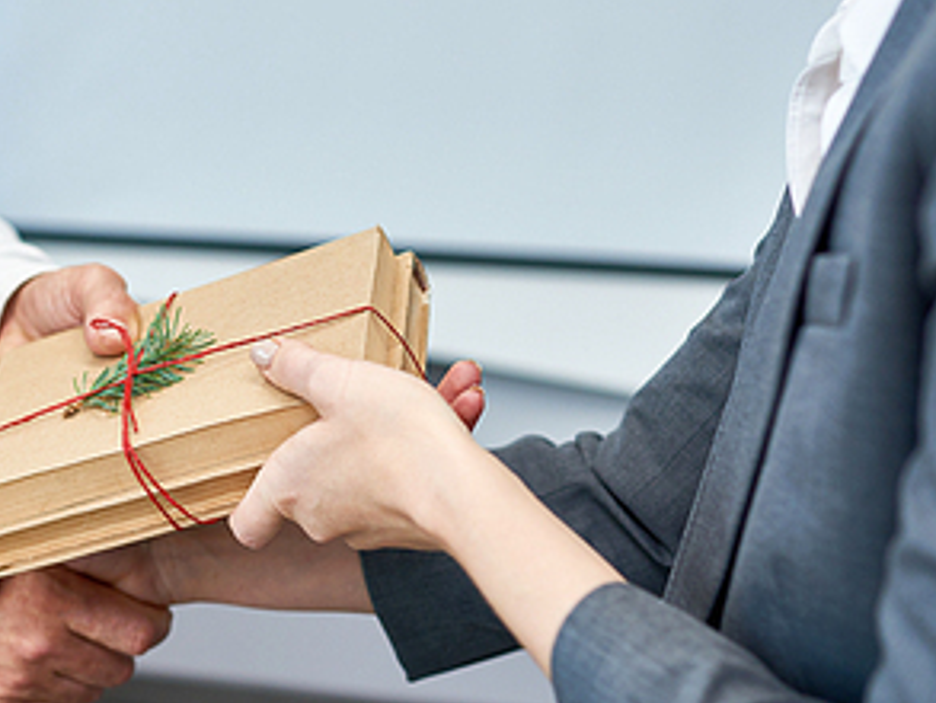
Input: How far into the scene is the gray blazer sleeve at (586, 490), counting from the camera? Measure in cm.
Output: 64.4 cm
Input: How far do you reckon the kraft paper wrapped book at (183, 423) is from the green pine sprig at (145, 356)? Measure in cm.
Output: 5.9 cm
Input: What distance is the kraft paper wrapped book at (183, 423) from the camera at? Measure in cm.
Output: 55.3 cm
Input: Where along the depth axis is the red ribbon at (170, 362), counting from the camera? Measure in cm.
Output: 60.0 cm
Input: From where this photo was taken, how far away is the green pine sprig at (145, 356)? Measure in cm.
Output: 60.3 cm
Input: Is pixel (899, 343) more remote from the camera than pixel (340, 420)? Yes or no?
Output: No
Input: i need the depth for pixel (589, 595)
Measure in cm.
Output: 45.0 cm
Input: Measure how far the red ribbon at (170, 362) and the gray blazer sleeve at (586, 490) are from each other. Measure in cm.
Output: 19.0 cm
